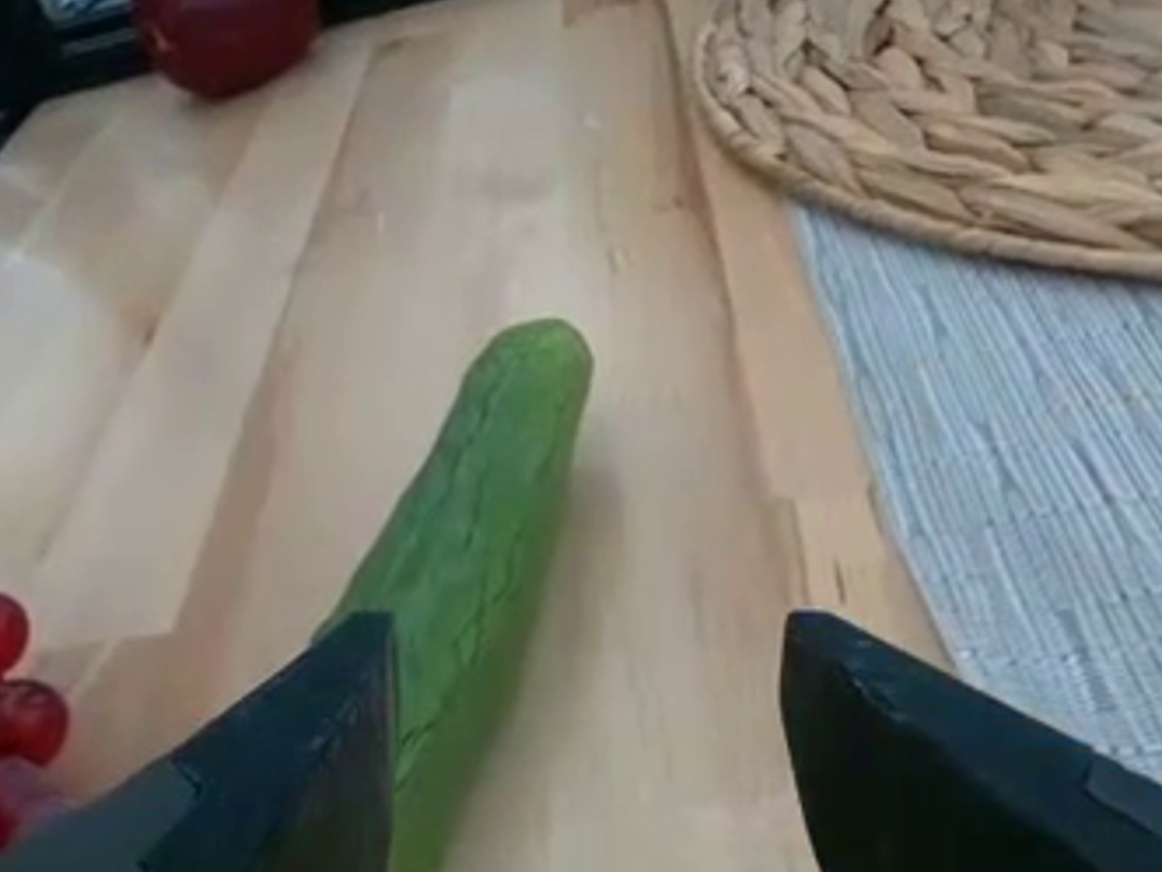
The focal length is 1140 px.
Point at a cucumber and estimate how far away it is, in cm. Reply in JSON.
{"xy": [449, 576], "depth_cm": 21.1}
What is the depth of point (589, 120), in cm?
41.6
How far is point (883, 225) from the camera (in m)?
0.306
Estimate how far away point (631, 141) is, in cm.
39.5
